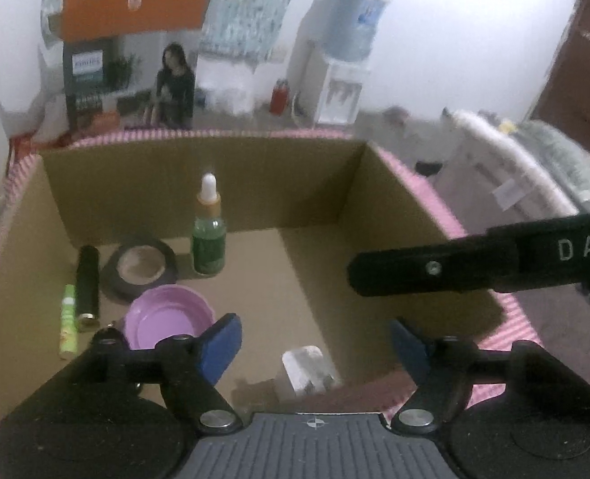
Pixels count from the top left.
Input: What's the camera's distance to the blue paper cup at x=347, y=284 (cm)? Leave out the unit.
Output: not in this picture
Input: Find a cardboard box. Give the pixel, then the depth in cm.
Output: x=279, y=179, 30.7 cm
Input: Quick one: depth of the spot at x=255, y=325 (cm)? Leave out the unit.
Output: 26.6
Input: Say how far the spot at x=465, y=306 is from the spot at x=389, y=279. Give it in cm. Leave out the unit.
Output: 12.6
